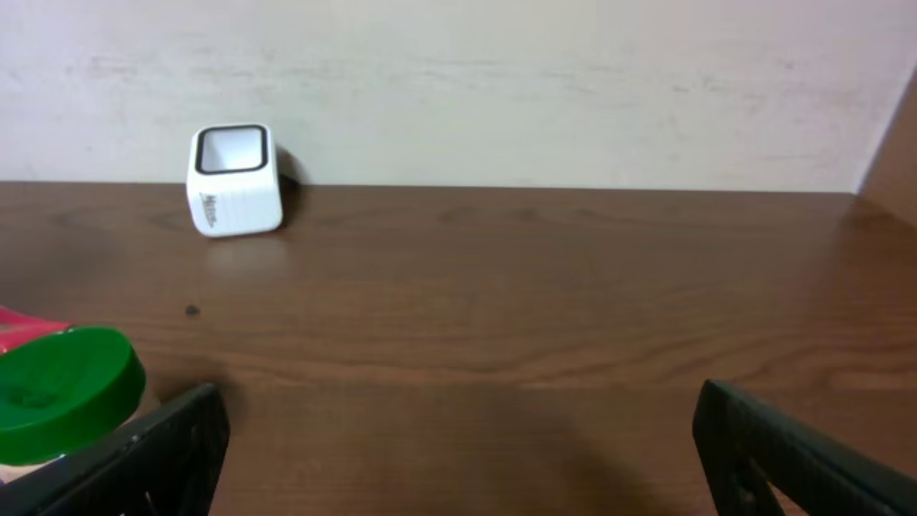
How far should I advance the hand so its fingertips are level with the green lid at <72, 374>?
3.8 in

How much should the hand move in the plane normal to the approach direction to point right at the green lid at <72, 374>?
6.9 in to the left and 2.6 in down

